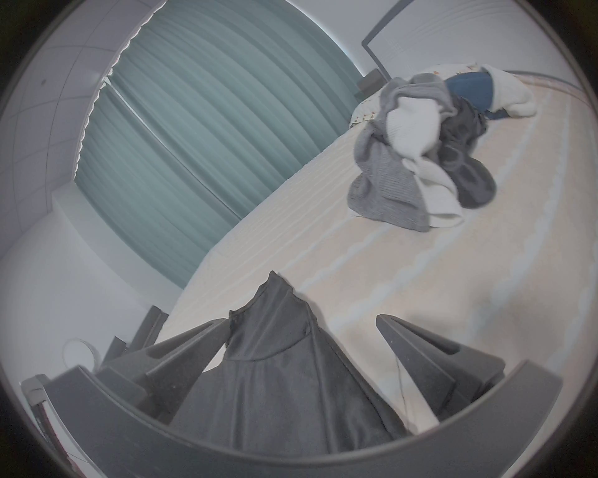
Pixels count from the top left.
| the point at (x=239, y=361) distance from viewpoint (cm) | 19 |
| the point at (x=182, y=108) distance from viewpoint (cm) | 96 |
| the point at (x=158, y=164) distance from viewpoint (cm) | 120 |
| the point at (x=436, y=305) distance from viewpoint (cm) | 11 |
